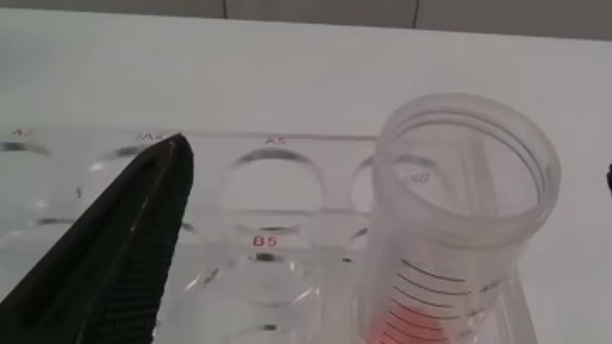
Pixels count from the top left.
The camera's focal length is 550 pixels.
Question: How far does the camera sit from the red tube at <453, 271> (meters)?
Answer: Depth: 0.090 m.

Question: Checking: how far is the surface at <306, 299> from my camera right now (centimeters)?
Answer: Around 13.1 cm.

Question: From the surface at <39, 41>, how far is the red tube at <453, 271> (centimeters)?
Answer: About 29.2 cm, straight-line.

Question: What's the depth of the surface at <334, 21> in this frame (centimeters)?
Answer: 114.1 cm, roughly.

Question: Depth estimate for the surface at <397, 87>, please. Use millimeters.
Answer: Depth: 286 mm.

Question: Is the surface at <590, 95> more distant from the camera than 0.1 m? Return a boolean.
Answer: true

